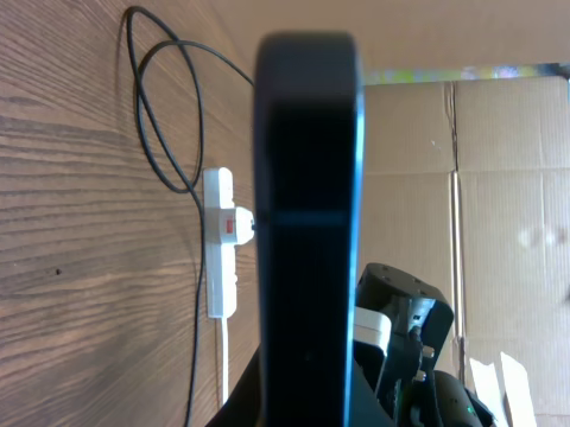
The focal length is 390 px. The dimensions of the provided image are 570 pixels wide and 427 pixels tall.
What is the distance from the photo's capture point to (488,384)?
0.83 meters

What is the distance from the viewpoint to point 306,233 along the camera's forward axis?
0.05m

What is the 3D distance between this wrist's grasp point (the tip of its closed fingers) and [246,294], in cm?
63.9

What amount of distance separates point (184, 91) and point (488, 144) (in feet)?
2.25

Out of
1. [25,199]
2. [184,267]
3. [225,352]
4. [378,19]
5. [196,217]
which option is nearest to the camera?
[25,199]

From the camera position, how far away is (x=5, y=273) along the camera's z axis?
228 mm

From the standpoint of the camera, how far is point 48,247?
0.853 ft

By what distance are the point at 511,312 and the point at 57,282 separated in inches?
34.60

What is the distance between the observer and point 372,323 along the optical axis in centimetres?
19.0

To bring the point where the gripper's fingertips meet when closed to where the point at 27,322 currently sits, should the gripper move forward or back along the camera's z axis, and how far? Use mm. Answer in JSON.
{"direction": "forward", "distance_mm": 147}

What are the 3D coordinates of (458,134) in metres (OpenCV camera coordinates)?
(0.396, -0.180, 0.853)

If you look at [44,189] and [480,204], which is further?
[480,204]

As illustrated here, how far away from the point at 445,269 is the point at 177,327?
2.095ft

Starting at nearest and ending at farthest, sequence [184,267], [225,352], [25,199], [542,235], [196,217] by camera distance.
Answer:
1. [25,199]
2. [184,267]
3. [196,217]
4. [225,352]
5. [542,235]

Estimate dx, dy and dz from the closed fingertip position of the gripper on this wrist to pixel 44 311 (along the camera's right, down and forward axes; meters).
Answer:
(-0.158, 0.029, 0.160)

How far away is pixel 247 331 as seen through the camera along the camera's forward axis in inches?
28.00

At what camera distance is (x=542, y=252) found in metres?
0.81

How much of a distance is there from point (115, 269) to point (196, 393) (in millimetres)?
227

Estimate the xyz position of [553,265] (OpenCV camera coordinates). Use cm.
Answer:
(59.5, 11.4, 81.0)

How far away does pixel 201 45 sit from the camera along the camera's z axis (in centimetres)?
49.9

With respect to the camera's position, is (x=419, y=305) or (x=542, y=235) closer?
(x=419, y=305)

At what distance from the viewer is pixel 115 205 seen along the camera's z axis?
33.4 centimetres

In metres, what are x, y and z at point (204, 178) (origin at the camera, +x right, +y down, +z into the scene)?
(-0.106, -0.047, 0.522)

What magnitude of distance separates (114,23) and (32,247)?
207 millimetres

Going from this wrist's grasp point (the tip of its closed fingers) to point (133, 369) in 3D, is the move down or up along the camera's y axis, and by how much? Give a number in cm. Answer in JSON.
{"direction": "down", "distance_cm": 10.5}

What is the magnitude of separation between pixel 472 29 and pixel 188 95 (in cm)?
51.4

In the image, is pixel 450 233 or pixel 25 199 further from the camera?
pixel 450 233
